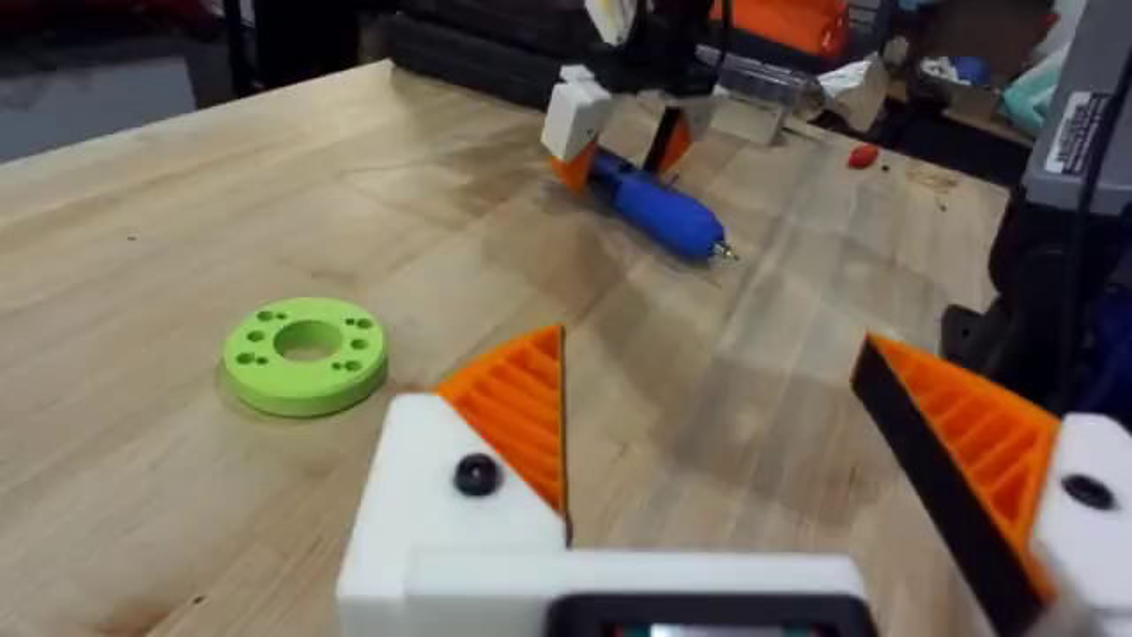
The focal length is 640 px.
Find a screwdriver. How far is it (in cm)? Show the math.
Location: (678, 222)
Endpoints: (589, 169), (737, 258)
Apparent size = √((737 − 589)² + (258 − 169)²) = 173 px
Real size ≈ 15.7 cm
Depth = focal length × real size / apparent size = 640 × 15.7 / 173 = 58.1 cm
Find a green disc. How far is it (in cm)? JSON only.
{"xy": [305, 351], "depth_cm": 39.1}
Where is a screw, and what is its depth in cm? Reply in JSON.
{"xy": [478, 476], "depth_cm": 13.2}
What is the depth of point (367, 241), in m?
0.498
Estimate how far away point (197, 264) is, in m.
0.443
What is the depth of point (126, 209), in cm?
48.0
